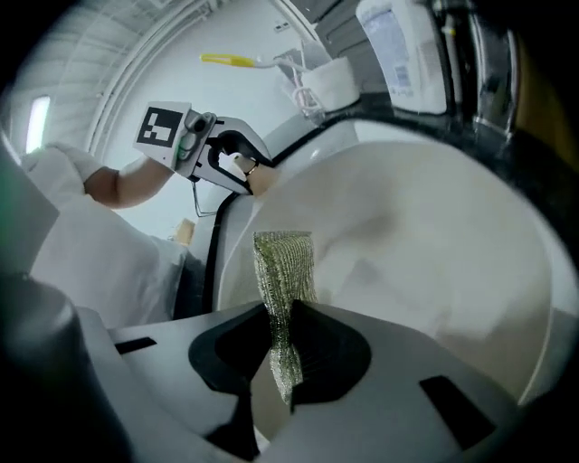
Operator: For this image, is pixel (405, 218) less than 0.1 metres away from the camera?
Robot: No.
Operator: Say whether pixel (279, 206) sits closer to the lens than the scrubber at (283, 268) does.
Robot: No.
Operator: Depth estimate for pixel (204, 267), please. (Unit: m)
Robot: 0.166 metres.
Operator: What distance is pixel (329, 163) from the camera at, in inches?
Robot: 6.2 inches.
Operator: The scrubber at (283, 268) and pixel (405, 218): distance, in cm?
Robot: 15.4 centimetres.
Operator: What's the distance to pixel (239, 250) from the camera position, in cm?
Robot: 16.0 centimetres.
